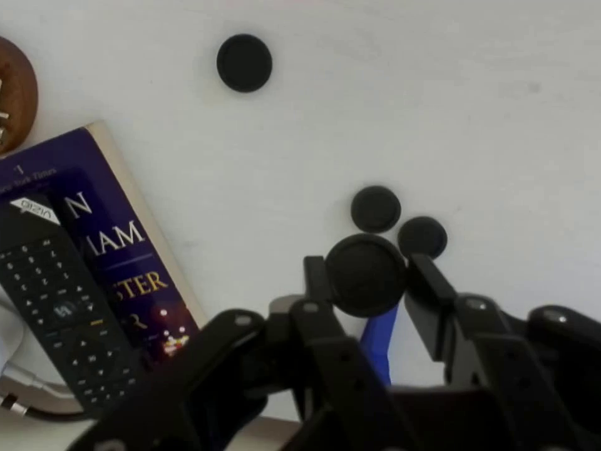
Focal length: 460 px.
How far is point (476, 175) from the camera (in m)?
0.282
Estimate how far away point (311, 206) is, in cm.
29.6
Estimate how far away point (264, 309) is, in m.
0.330
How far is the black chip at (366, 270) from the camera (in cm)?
16.1
